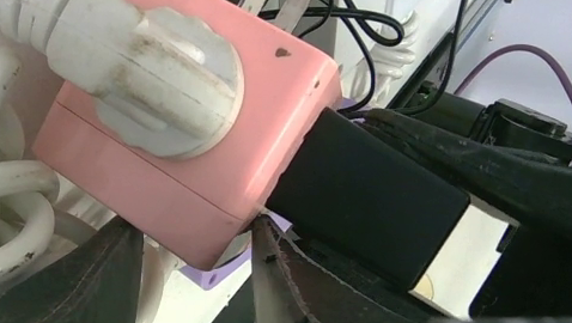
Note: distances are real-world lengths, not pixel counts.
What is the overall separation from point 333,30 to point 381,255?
13.1cm

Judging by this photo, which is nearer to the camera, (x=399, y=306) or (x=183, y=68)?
(x=183, y=68)

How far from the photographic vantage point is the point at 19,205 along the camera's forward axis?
0.11 meters

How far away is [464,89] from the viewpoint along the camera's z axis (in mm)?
741

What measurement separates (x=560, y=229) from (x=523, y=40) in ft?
2.24

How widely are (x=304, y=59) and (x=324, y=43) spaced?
0.13m

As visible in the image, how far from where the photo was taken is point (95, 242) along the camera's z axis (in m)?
0.11

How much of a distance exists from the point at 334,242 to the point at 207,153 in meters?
0.04

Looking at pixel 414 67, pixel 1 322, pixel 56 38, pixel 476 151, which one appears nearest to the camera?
pixel 1 322

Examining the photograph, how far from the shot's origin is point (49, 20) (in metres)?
0.10

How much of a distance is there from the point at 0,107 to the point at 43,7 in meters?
0.03

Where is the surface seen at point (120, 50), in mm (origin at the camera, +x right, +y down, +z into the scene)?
(-32, -21, 96)

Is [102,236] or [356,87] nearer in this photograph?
[102,236]

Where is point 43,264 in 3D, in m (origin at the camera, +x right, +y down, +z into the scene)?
(-0.055, 0.024, 0.111)

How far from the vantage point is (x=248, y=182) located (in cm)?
12.0

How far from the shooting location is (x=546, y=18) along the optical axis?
2.336 ft

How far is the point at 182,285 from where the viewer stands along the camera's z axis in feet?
0.91

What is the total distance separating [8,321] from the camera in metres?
0.07

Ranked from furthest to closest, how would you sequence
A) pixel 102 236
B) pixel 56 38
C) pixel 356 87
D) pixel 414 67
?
pixel 414 67 → pixel 356 87 → pixel 102 236 → pixel 56 38

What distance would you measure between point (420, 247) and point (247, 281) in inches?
9.36

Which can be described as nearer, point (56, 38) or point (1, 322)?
point (1, 322)

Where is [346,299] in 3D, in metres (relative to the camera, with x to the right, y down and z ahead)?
(0.009, 0.022, 0.086)

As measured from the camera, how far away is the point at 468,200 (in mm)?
136
